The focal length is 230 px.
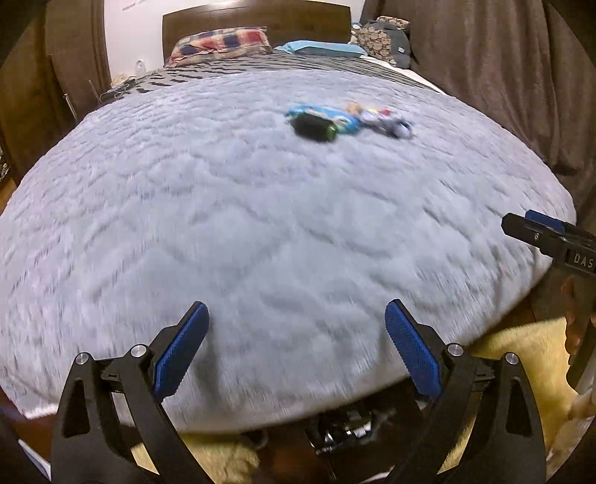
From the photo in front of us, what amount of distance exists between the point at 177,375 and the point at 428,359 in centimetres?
9.5

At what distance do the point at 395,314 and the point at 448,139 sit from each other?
328 mm

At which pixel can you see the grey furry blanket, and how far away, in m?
[261,223], 0.156 m

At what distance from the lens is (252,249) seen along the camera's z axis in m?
0.143

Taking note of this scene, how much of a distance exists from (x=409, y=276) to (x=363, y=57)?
1.730m

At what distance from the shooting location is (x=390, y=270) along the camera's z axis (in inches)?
5.45

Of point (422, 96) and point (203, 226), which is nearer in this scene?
point (203, 226)

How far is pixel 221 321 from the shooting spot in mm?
118

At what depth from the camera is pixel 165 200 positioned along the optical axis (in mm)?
166

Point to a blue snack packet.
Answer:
[328,115]

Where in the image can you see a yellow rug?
(522, 354)

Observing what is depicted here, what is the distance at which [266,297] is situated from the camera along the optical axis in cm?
12.7

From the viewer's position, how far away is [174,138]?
0.787ft

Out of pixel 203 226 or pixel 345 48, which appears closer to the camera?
pixel 203 226

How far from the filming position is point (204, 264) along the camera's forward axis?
0.134m

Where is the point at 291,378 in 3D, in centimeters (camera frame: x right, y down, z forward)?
(-0.4, 7.2, 10.4)

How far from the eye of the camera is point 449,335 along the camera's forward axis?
0.385 feet

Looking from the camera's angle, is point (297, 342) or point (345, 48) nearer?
point (297, 342)

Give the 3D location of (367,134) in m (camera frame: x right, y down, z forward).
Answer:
(0.088, -0.134, 0.261)

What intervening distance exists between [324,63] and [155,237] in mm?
1068
